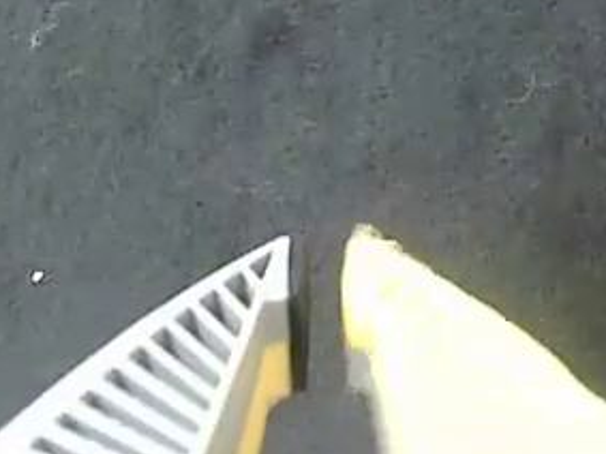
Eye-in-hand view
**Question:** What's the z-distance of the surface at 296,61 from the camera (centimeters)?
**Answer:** Approximately 18.3 centimeters.

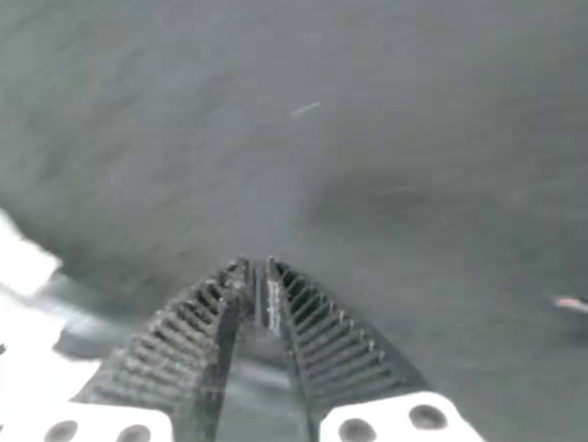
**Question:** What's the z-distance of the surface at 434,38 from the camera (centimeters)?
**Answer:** Approximately 13.2 centimeters.

